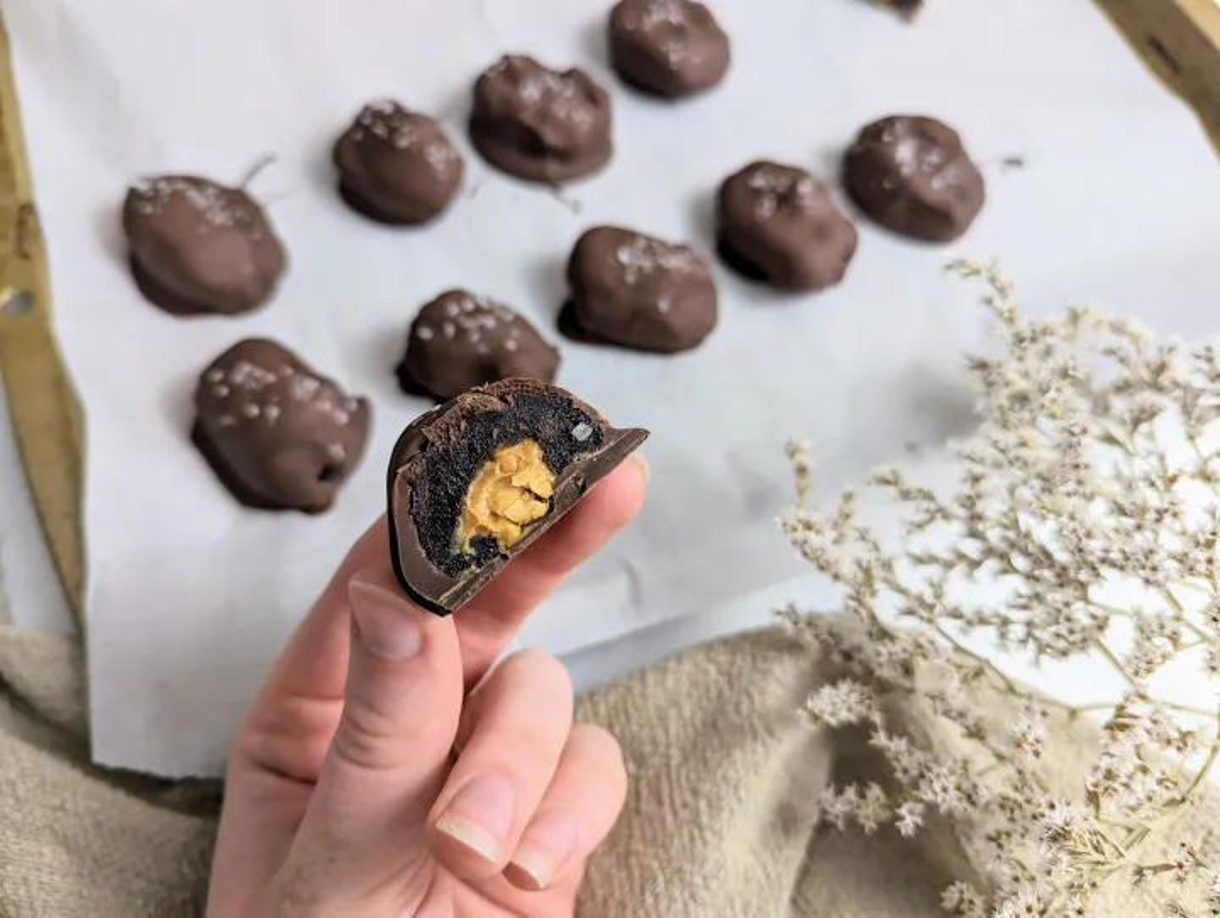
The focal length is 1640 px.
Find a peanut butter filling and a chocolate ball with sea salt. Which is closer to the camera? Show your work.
Peanut butter filling: pixel (507, 495), depth ≈ 23.9 cm
Chocolate ball with sea salt: pixel (277, 427), depth ≈ 36.4 cm
Depths: 23.9 < 36.4
Answer: peanut butter filling
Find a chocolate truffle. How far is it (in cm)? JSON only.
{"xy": [490, 481], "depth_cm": 23.9}
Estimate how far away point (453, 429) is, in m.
0.238
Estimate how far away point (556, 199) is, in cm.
41.8
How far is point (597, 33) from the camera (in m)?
0.439
